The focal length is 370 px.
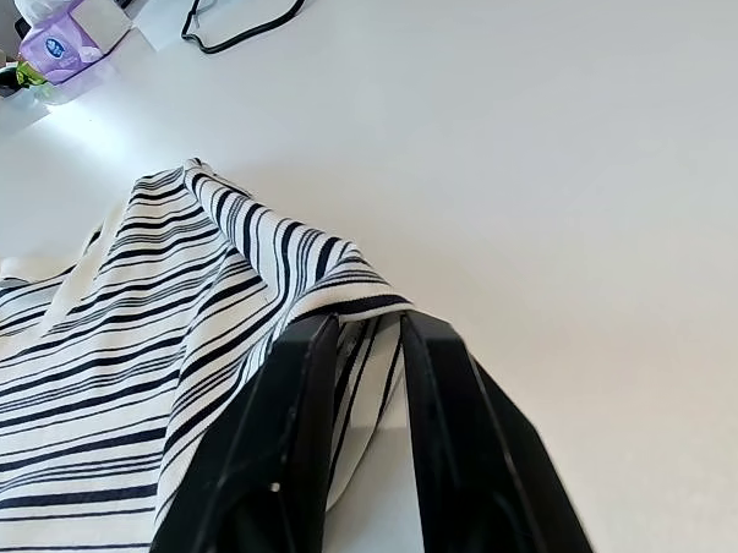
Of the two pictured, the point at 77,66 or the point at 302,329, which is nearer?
the point at 302,329

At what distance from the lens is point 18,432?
15.3cm

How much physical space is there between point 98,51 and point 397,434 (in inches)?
26.20

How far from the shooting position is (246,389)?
65 mm

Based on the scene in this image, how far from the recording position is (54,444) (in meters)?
0.142

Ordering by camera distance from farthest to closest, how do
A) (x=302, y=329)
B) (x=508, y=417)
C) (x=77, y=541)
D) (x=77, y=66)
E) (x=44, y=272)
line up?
(x=77, y=66) → (x=44, y=272) → (x=77, y=541) → (x=302, y=329) → (x=508, y=417)

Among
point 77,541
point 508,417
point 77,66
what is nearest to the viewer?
point 508,417

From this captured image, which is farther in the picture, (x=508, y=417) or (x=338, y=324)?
(x=338, y=324)

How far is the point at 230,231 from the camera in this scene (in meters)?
0.161

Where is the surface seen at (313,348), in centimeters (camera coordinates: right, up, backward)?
(-1.1, -1.4, -7.4)

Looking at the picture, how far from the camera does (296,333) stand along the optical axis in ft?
0.264

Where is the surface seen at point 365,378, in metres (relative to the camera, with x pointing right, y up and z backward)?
(-0.001, -0.029, -0.102)

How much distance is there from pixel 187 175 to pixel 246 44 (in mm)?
190

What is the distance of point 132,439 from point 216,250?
0.269 ft

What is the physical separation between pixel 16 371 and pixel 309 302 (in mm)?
175

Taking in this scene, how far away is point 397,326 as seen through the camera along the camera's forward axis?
10.6cm

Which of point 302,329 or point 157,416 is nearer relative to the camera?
point 302,329

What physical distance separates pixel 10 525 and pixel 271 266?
0.430 ft

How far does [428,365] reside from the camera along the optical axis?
7.0 centimetres

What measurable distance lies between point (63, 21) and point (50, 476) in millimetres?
607

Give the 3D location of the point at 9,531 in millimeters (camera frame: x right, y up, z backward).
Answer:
(-128, -90, -124)

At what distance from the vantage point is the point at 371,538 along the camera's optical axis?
8.4 cm

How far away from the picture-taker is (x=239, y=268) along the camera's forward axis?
153 mm
